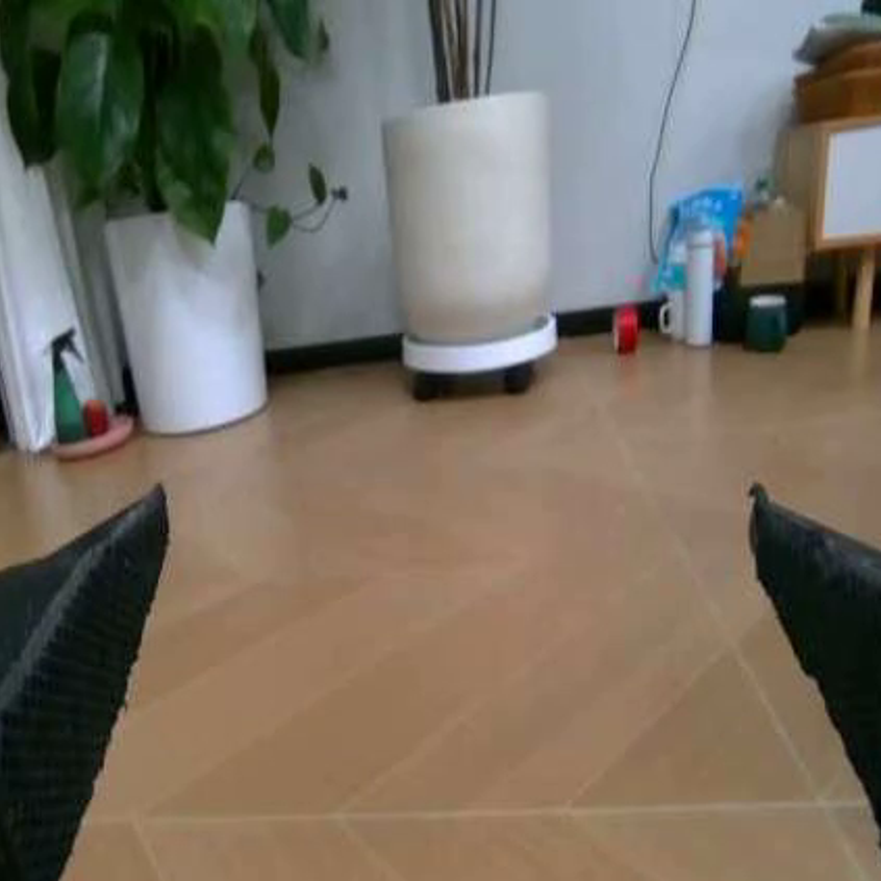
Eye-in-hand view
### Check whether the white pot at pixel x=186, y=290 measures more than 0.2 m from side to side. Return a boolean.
true

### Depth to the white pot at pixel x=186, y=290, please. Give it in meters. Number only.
1.68

